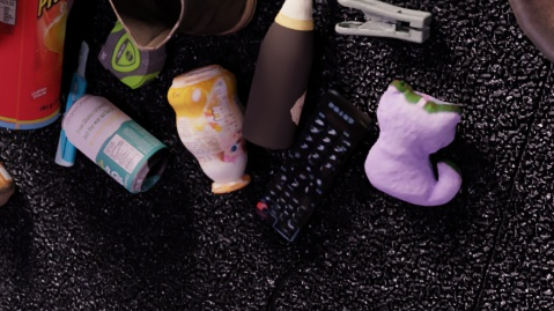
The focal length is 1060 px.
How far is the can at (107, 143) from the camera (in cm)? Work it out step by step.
Edges: (68, 107), (159, 179)
Physical size across the line of sight ≈ 11.1 cm
Size in the image = sqrt((159 - 68)^2 + (179 - 107)^2) = 116 px
Distance from the camera = focal length * physical size / size in the image = 1060 * 11.1 / 116 = 101.4 cm
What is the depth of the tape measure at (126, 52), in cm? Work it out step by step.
Edges: (102, 45), (158, 75)
Physical size across the line of sight ≈ 5.9 cm
Size in the image = sqrt((158 - 102)^2 + (75 - 45)^2) = 64 px
Distance from the camera = focal length * physical size / size in the image = 1060 * 5.9 / 64 = 97.7 cm
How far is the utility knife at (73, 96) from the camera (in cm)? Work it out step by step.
Edges: (87, 43), (63, 166)
Physical size across the line of sight ≈ 12.6 cm
Size in the image = sqrt((87 - 63)^2 + (166 - 43)^2) = 125 px
Distance from the camera = focal length * physical size / size in the image = 1060 * 12.6 / 125 = 106.8 cm
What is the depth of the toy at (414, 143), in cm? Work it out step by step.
Edges: (406, 83), (406, 202)
Physical size across the line of sight ≈ 9.4 cm
Size in the image = 202 - 83 = 119 px
Distance from the camera = focal length * physical size / size in the image = 1060 * 9.4 / 119 = 83.7 cm
